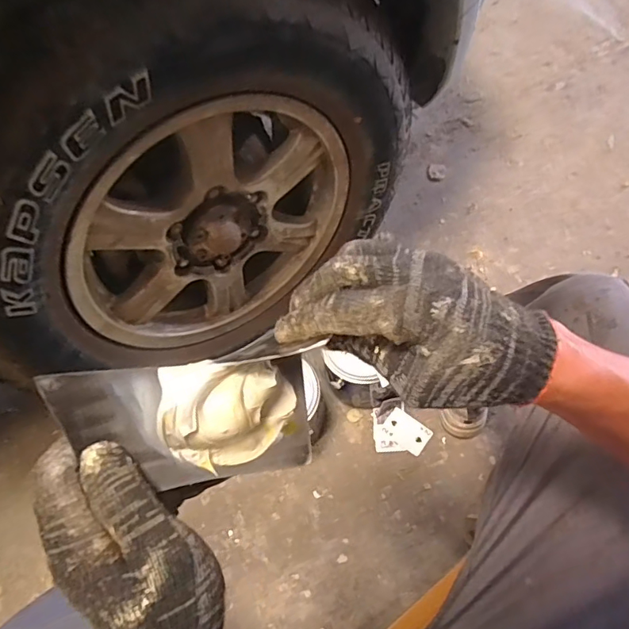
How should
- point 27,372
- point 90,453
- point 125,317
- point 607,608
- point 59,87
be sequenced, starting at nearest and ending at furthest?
point 90,453
point 607,608
point 59,87
point 27,372
point 125,317

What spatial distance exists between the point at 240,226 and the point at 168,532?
555 mm

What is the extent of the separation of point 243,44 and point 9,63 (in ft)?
0.66

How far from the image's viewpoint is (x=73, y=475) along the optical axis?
24.4 centimetres

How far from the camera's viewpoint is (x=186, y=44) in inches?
18.57

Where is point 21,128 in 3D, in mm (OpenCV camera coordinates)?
(-243, -153, 442)

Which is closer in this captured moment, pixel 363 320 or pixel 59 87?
pixel 363 320

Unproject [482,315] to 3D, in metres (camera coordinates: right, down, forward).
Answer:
(0.088, 0.001, 0.252)

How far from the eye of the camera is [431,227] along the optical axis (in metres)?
1.12

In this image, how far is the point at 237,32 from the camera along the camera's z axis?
490mm

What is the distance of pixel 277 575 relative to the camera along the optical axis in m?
0.81

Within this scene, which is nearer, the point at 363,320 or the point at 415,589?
the point at 363,320

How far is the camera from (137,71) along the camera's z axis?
1.493 feet

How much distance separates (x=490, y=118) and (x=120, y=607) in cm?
130.8

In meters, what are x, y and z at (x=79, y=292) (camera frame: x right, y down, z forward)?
(-0.288, -0.025, 0.635)

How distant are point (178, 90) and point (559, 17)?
1354 millimetres

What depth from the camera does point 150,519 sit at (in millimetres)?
237

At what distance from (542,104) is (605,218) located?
0.38m

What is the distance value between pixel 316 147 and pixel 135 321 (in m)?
0.36

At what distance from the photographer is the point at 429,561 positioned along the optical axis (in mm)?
795

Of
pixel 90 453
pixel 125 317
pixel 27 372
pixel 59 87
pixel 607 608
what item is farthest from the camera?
pixel 125 317

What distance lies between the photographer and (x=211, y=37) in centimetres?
48.1

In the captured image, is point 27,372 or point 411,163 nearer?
point 27,372
